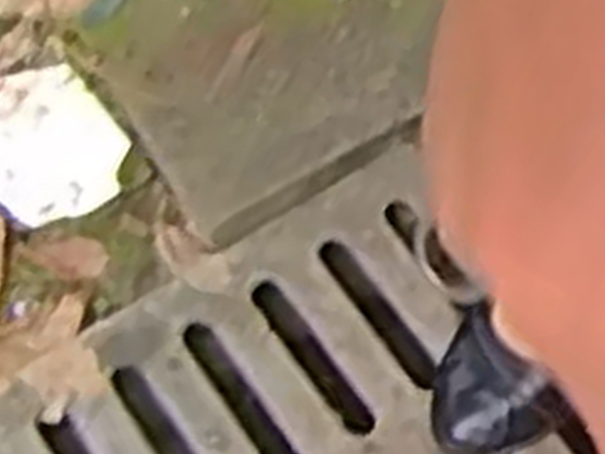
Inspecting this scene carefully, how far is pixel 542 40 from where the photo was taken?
138 mm

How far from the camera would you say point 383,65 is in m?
1.007

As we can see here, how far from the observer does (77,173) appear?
1006mm

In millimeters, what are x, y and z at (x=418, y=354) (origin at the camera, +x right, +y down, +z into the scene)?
(75, 83, 937)

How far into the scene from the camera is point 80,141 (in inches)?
39.97

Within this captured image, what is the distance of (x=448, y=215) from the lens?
152mm

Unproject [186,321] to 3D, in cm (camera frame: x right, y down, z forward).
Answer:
(-7.5, 6.2, 95.8)

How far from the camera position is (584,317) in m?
0.132

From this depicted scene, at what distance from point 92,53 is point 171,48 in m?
0.055

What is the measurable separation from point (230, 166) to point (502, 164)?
84.1 cm

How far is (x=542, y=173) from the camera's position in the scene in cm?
13.9

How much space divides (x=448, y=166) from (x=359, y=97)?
33.59 inches

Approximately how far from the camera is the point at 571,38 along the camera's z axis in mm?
135

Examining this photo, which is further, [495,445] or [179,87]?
[179,87]

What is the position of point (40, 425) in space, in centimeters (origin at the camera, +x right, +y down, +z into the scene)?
(-16.4, 12.6, 93.5)

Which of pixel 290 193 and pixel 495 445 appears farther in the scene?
pixel 290 193

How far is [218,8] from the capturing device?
1.050 metres

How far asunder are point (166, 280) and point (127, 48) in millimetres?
173

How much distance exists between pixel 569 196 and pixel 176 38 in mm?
918

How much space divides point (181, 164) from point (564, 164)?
85.2 centimetres
